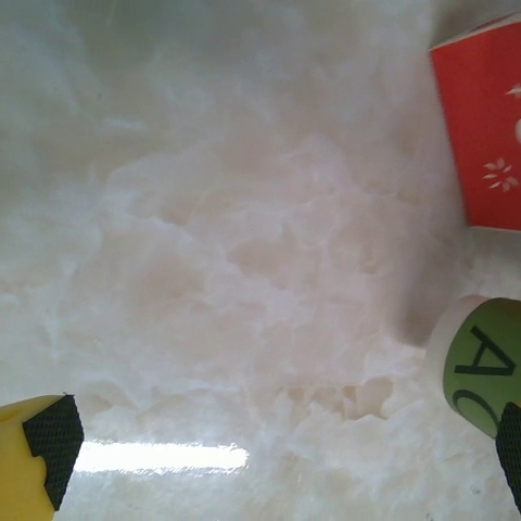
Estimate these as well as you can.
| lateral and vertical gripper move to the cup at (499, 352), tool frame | Right: 9.1 centimeters, down: 4.3 centimeters |
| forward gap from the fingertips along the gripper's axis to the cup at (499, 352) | 8.0 centimeters |
